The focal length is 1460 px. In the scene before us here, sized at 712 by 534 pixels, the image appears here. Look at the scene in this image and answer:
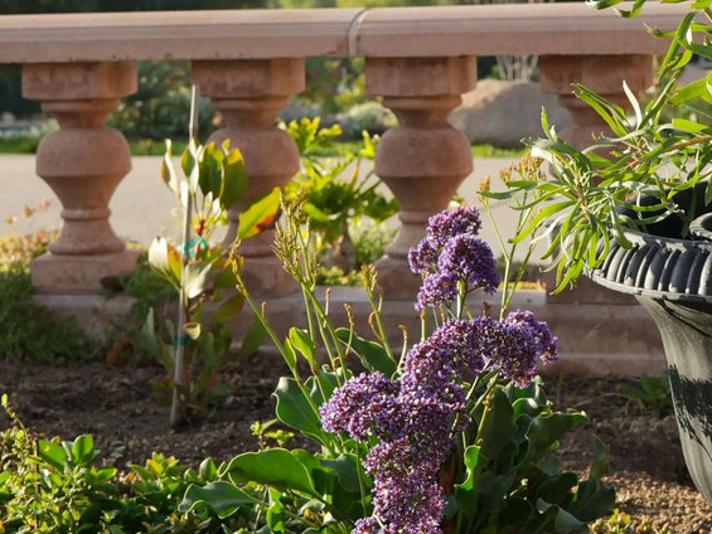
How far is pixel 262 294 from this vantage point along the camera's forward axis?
467 cm

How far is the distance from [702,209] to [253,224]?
1513mm

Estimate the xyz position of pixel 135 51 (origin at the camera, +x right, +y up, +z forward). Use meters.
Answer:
(-0.69, 0.68, 4.60)

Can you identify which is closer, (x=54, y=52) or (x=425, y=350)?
(x=425, y=350)

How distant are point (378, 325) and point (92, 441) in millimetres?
781

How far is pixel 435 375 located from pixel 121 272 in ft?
8.83

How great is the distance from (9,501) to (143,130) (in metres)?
20.1

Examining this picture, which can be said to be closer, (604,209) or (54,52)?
(604,209)

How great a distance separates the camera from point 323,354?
433 cm

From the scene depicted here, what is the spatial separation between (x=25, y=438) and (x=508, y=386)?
142cm

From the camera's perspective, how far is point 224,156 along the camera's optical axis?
4.16m

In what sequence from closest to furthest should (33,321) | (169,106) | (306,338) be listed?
1. (306,338)
2. (33,321)
3. (169,106)

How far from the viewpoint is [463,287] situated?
2.63m

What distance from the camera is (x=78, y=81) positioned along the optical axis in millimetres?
4749

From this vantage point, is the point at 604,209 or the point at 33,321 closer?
the point at 604,209

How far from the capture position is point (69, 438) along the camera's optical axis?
397 centimetres

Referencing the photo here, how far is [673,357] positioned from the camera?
8.38ft

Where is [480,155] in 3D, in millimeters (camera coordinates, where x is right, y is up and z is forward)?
(1357, 1211, 15765)

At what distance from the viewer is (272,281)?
184 inches

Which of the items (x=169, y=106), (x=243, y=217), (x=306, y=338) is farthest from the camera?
(x=169, y=106)

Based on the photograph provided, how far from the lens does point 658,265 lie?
2.34 metres

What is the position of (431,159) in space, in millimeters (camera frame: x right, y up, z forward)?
(237, 337, 4553)

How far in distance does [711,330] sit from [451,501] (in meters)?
0.53
